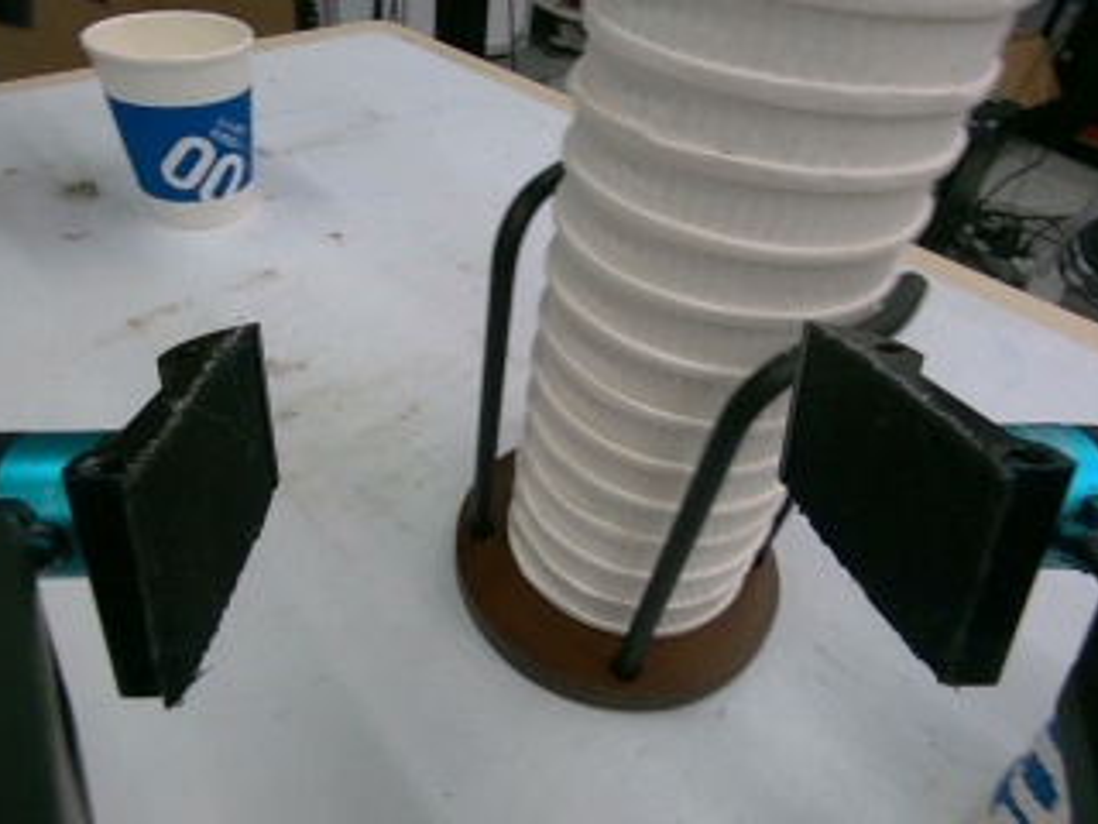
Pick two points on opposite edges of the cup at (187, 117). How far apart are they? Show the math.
Physical size ≈ 6.5 cm
Edges: (116, 119), (253, 116)
Apparent size = √((253 - 116)² + (119 - 116)²) = 137 px
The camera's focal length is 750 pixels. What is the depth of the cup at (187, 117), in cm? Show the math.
Depth = focal length · physical size / apparent size = 750 · 6.5 / 137 = 35.6 cm
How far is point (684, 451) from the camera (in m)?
0.171
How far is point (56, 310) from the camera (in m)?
0.343
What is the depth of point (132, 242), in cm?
39.1
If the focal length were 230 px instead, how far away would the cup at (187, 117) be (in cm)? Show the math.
Depth = focal length · physical size / apparent size = 230 · 6.5 / 137 = 10.9 cm
